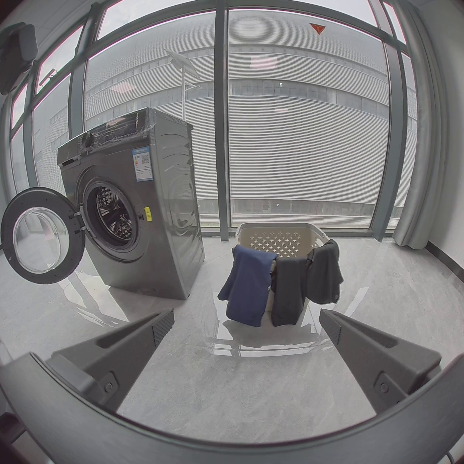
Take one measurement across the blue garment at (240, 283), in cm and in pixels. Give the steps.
Real size ≈ 16.2 cm
Edges: (226, 280), (268, 290)
Size in pixels = √((268 - 226)² + (290 - 280)²) = 43 px
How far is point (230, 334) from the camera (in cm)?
58.8
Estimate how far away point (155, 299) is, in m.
0.736
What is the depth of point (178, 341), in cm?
54.4
